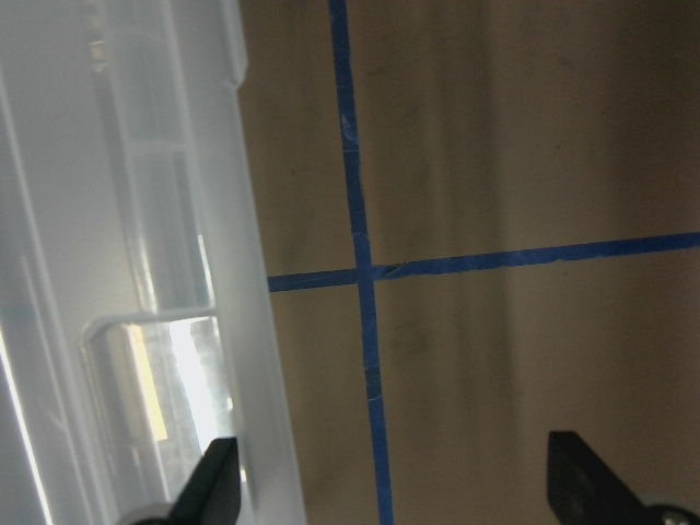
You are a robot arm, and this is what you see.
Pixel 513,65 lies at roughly 293mm from the camera.
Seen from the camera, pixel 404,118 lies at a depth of 298mm.
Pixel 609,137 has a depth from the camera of 302mm.
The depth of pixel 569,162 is 304mm.
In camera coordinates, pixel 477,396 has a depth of 335mm.
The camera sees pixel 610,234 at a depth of 314mm.
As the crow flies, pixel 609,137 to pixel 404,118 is 123mm.
